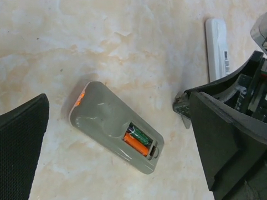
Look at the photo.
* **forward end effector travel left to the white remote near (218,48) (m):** 0.20
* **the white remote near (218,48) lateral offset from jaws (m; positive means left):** -0.16
